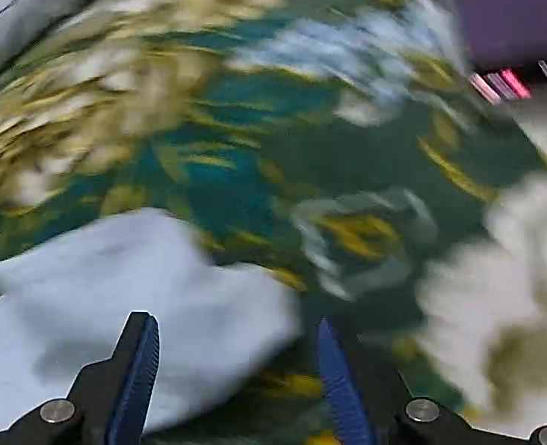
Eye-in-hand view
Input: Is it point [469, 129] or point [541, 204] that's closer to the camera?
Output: point [541, 204]
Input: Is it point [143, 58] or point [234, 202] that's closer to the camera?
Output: point [234, 202]
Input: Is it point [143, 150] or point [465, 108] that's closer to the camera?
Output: point [465, 108]
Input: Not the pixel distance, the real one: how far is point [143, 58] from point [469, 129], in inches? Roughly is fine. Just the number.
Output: 9
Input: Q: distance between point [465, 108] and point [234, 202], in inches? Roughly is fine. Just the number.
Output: 5
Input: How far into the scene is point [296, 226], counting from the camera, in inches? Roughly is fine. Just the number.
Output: 8
